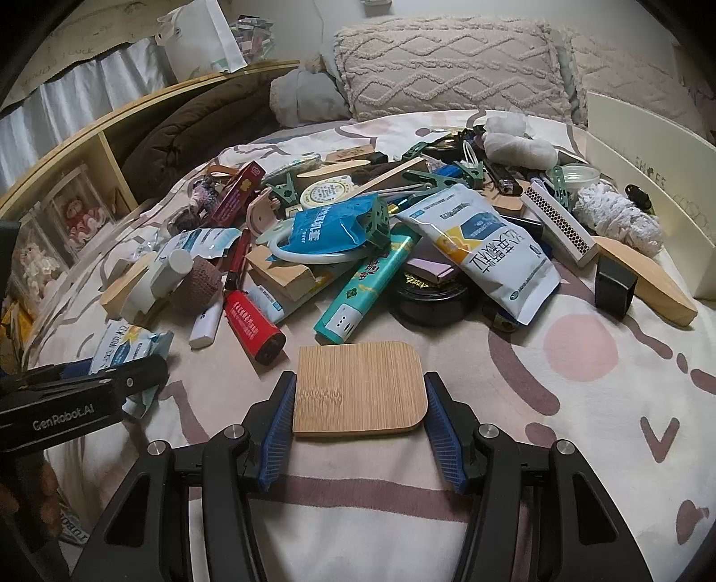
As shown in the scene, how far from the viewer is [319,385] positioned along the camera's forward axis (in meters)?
0.110

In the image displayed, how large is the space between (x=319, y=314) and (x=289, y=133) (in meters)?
0.842

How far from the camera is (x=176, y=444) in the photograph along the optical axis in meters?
0.104

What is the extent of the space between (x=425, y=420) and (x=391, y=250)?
88 millimetres

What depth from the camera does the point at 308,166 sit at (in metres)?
0.280

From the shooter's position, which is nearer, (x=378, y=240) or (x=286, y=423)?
(x=286, y=423)

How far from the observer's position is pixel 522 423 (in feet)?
0.283

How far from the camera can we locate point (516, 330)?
0.120 m

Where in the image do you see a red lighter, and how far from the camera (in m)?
(253,329), 0.136 m

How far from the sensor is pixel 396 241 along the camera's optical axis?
147mm

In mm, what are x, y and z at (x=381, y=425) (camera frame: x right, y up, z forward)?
(8, -43, 95)

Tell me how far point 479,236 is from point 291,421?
126mm

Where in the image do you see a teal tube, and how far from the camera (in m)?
(367, 287), 0.139 m

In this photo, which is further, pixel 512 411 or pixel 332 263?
pixel 332 263

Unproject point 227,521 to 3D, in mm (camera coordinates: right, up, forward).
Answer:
(-30, -48, 43)

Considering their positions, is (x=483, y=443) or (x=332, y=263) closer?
(x=483, y=443)

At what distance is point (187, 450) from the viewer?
0.068m

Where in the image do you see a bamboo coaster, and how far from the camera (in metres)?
[358,392], 0.106 metres

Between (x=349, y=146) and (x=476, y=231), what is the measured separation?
382mm

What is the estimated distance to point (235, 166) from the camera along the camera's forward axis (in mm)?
479
